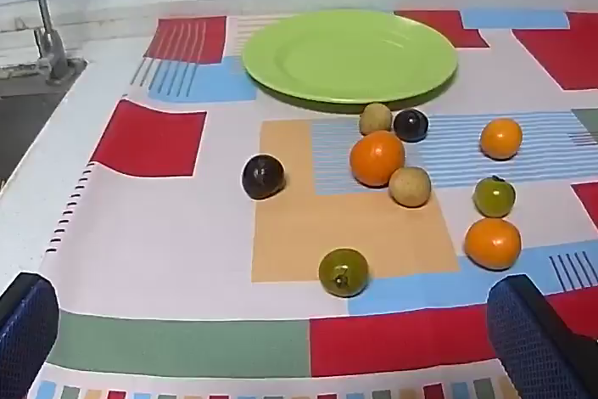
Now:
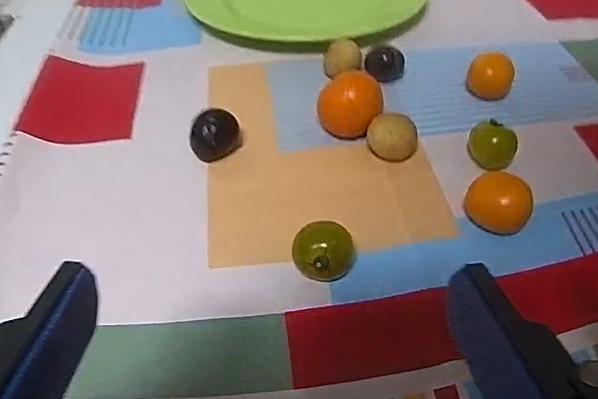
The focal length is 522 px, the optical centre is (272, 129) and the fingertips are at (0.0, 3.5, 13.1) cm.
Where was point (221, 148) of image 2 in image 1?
[268, 188]
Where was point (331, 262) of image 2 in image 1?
[350, 281]
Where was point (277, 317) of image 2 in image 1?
[303, 322]
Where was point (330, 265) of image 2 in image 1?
[348, 283]
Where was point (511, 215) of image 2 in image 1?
[502, 254]
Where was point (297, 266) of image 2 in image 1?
[322, 283]
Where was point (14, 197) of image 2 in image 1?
[91, 215]
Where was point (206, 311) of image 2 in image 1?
[246, 313]
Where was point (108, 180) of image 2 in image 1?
[170, 207]
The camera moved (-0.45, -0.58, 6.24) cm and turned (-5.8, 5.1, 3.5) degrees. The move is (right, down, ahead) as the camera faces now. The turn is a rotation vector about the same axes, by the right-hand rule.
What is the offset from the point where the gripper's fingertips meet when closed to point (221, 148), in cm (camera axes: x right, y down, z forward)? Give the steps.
In image 1: (268, 188)
Lens distortion: too large to triangulate
Depth by eye: about 29.2 cm
Right of the camera = (x - centre x) * depth / focal length = (221 - 272) * 29.2 / 522 = -2.9 cm
Down from the camera = (y - centre y) * depth / focal length = (148 - 129) * 29.2 / 522 = 1.1 cm
Offset = (right, down, depth) - fingertips = (-2.9, 1.1, 29.2) - (0.0, 3.5, 13.1) = (-2.9, -2.4, 16.1) cm
Would closing now pinch that exact spot? no
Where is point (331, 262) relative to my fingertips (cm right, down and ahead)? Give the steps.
In image 1: (350, 281)
Lens distortion: small
Corrected for the turn = (350, 281) rotated by (5.8, -5.1, -3.5) degrees = (309, 221)
Shift in y = 221 - 262 = -41 px
Pixels from centre = 221 - 129 = 92 px
Depth = (focal length * move down - pixels from centre * move ahead) / shift = (522 * (-0.58) - 92 * 6.24) / (-41) = (-302.76 - 574.08) / (-41) = -876.84 / (-41) = 21.4 cm
Right of the camera: about 2.5 cm
Down from the camera: about 5.6 cm
Offset = (right, down, depth) - fingertips = (2.5, 5.6, 21.4) - (0.0, 3.5, 13.1) = (2.5, 2.1, 8.3) cm
Would closing now pinch that exact spot? no
